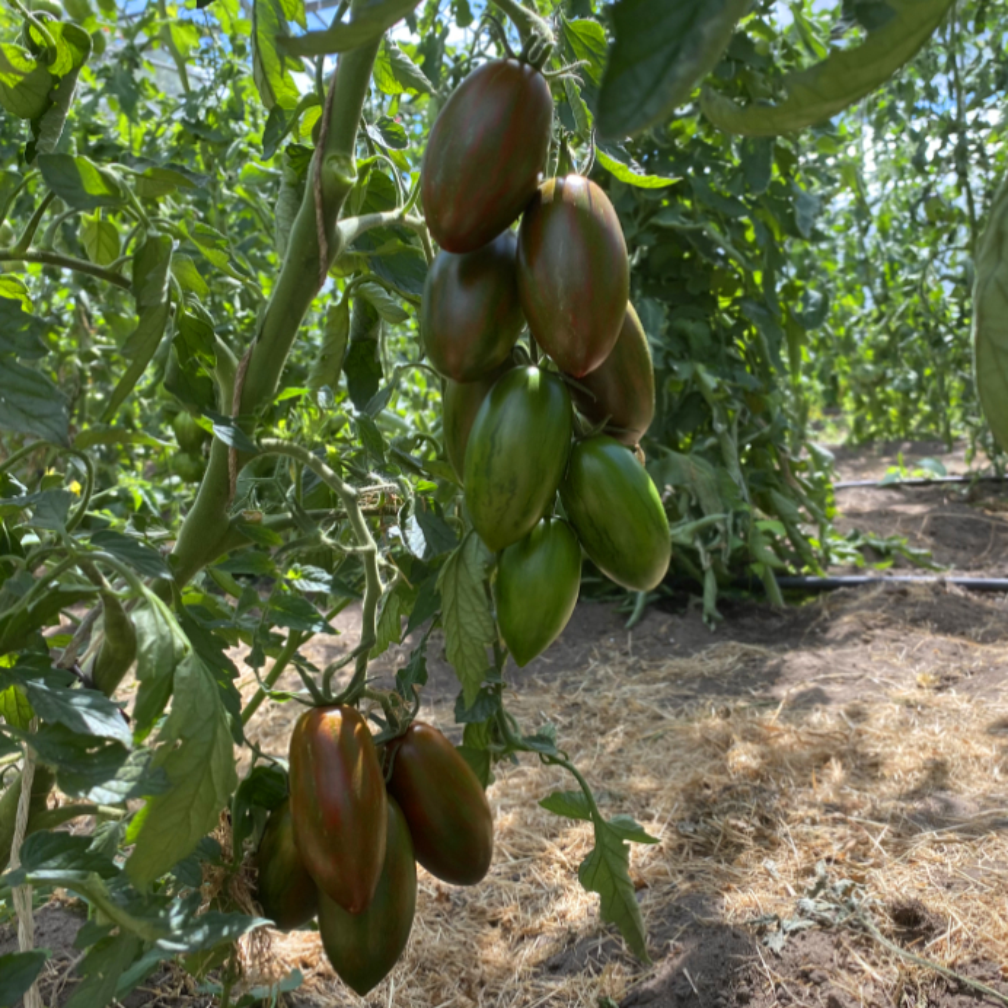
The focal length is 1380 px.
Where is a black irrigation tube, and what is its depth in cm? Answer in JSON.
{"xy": [919, 481], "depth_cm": 271.0}
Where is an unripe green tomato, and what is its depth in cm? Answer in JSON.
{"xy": [616, 513], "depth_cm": 55.0}
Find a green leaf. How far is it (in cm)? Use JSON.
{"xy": [185, 774], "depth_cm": 51.2}
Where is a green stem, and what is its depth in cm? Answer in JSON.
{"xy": [286, 297], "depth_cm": 57.8}
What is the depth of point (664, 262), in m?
1.817
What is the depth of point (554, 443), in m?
0.536
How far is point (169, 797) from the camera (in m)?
0.509
